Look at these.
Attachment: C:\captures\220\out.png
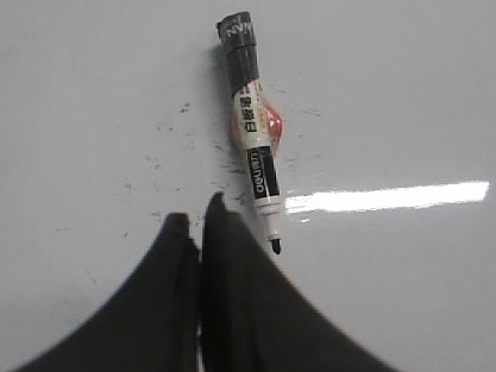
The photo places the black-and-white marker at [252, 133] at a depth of 323mm.
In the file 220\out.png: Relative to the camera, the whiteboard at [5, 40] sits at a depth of 354mm.
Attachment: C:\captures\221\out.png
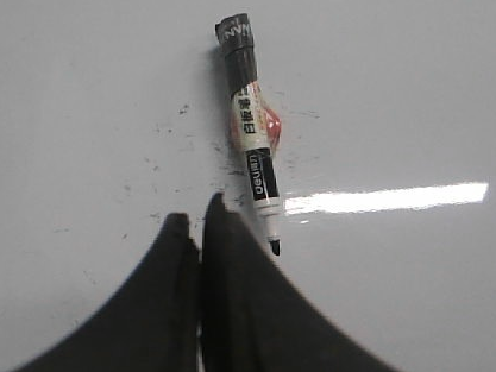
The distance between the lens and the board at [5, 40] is 354mm.
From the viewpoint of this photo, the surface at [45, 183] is 347mm away.
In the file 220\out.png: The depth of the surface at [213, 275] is 113mm.
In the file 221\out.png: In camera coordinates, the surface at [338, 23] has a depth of 358mm.
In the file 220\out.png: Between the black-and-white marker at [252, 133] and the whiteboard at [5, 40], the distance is 171mm.
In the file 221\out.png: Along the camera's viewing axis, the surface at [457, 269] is 344mm out.
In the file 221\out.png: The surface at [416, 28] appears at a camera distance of 358mm.
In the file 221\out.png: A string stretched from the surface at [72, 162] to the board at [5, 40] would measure 91mm.
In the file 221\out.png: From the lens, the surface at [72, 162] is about 348mm away.
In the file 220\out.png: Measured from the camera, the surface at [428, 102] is 352mm away.
